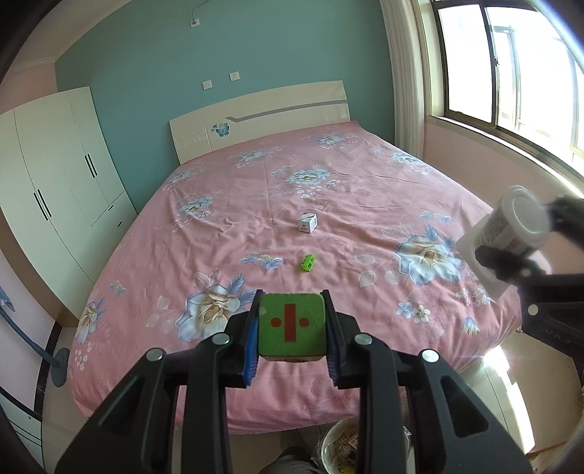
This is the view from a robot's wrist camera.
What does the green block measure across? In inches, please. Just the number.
1.1
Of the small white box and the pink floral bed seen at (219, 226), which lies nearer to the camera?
small white box
